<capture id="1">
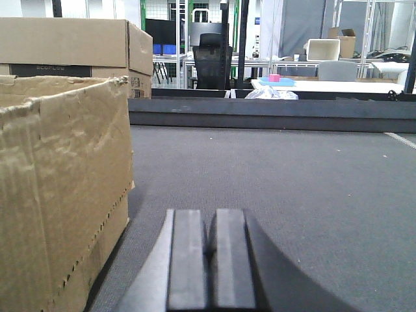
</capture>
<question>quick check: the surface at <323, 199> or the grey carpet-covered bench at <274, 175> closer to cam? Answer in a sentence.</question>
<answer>Comparing the surface at <323, 199> with the grey carpet-covered bench at <274, 175>, the nearer to the camera is the surface at <323, 199>.</answer>
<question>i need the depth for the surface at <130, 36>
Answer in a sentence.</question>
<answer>From the viewpoint of this photo, the surface at <130, 36> is 93.2 centimetres away.</answer>
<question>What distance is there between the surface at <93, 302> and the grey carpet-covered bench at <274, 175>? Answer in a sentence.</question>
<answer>The surface at <93, 302> and the grey carpet-covered bench at <274, 175> sit about 39.1 centimetres from each other.</answer>
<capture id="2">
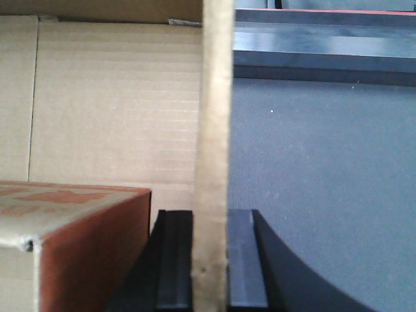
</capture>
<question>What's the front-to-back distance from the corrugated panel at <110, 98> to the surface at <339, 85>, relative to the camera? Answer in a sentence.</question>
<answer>The camera's distance to the surface at <339, 85> is greater than its distance to the corrugated panel at <110, 98> by 49.9 centimetres.</answer>
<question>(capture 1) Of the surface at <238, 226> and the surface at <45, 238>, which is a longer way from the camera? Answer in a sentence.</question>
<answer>Between the surface at <238, 226> and the surface at <45, 238>, the greater distance from the camera belongs to the surface at <45, 238>.</answer>
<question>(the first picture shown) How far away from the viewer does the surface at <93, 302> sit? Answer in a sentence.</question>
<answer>The surface at <93, 302> sits 30.4 centimetres from the camera.</answer>
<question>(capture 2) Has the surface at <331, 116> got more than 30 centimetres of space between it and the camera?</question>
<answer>yep</answer>
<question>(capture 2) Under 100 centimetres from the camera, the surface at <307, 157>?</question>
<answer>yep</answer>
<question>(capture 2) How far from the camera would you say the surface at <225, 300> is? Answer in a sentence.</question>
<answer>Seen from the camera, the surface at <225, 300> lies at a depth of 7.4 centimetres.</answer>
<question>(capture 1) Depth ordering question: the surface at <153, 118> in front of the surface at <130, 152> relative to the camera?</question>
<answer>nope</answer>
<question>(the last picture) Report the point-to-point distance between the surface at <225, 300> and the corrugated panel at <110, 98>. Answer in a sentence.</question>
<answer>The distance of the surface at <225, 300> from the corrugated panel at <110, 98> is about 22.2 centimetres.</answer>
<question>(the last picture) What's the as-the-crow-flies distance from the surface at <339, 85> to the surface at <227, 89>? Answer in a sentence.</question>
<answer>In the real scene, the surface at <339, 85> and the surface at <227, 89> are separated by 76.4 centimetres, point to point.</answer>
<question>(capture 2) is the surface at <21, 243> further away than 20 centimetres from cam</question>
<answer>nope</answer>
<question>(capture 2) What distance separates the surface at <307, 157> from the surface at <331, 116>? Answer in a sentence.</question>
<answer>The real-world distance between the surface at <307, 157> and the surface at <331, 116> is approximately 13.9 centimetres.</answer>
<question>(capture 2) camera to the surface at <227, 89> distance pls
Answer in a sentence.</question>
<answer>From where the picture was taken, the surface at <227, 89> is about 7.5 centimetres away.</answer>
